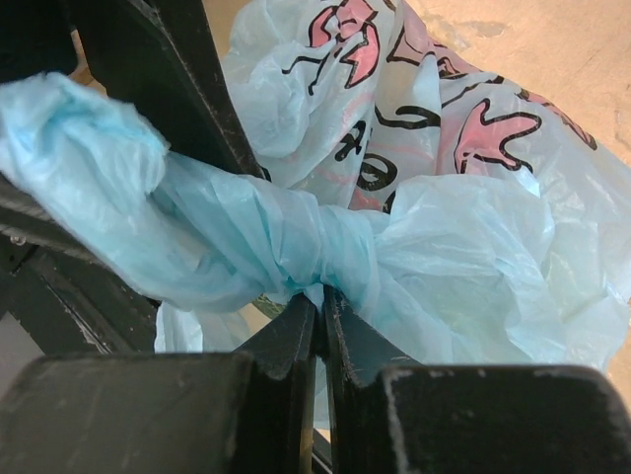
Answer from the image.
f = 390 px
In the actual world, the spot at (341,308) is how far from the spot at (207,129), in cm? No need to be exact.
roughly 6 cm

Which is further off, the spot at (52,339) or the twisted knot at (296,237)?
The spot at (52,339).

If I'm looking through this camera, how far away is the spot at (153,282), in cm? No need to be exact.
That's 9 cm.

